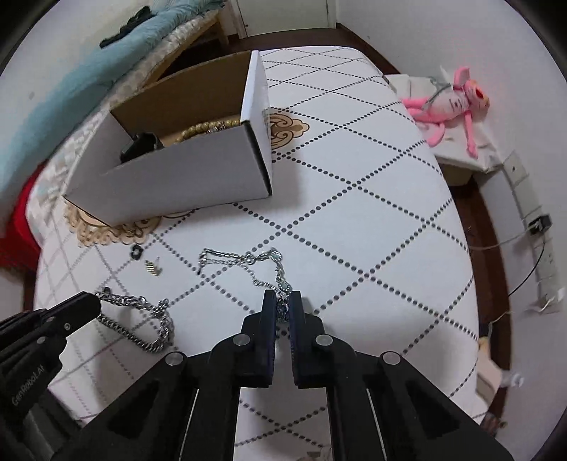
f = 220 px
more remote of point [366, 88] and point [291, 405]: point [366, 88]
point [247, 54] vs point [173, 388] farther: point [247, 54]
point [310, 427] distance from viewpoint (inches): 3.9
camera range to point [413, 308] (inches): 4.6
point [294, 194] camera depth (inches): 6.2
distance between point [291, 405] and point [310, 427] (inches): 0.9
range point [413, 308] to point [366, 88] (inches): 9.2
direct distance point [247, 54]–point [173, 388] (inches): 8.9
